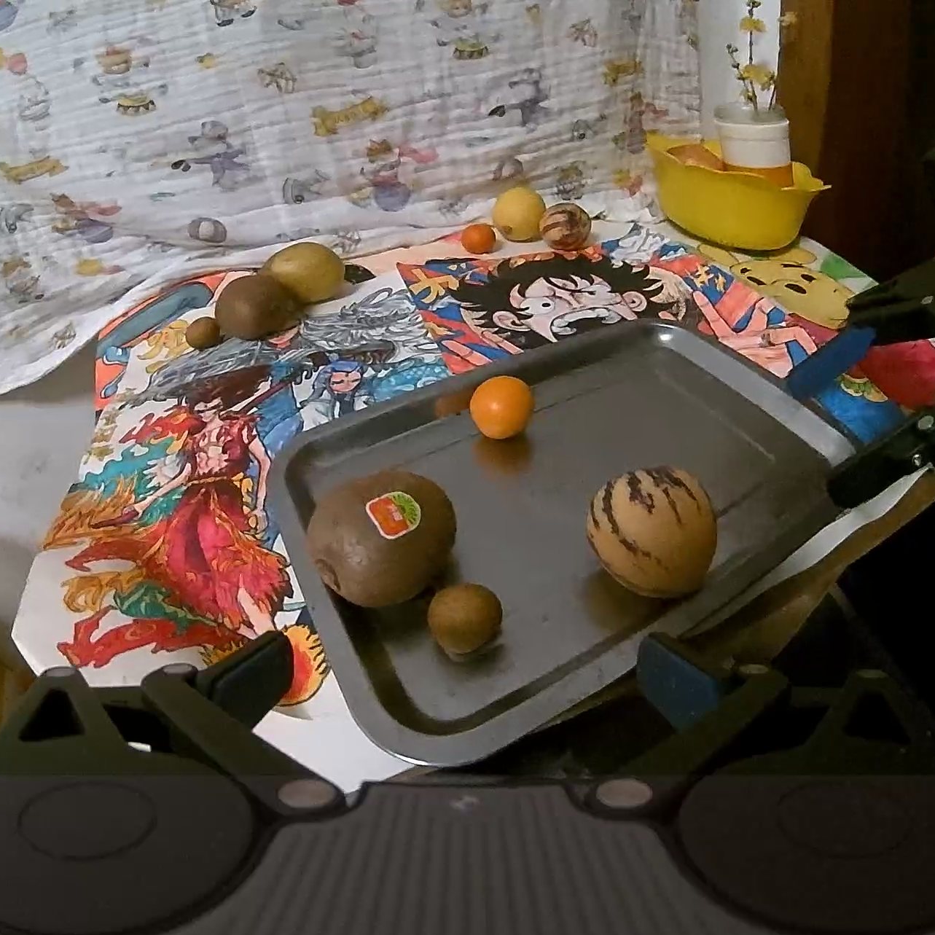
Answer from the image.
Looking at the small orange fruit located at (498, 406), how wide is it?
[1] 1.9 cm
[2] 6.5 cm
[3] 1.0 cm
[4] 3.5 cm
4
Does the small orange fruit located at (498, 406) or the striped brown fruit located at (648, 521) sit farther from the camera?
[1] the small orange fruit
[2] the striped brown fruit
1
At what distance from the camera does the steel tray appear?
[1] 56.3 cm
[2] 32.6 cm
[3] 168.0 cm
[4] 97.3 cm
2
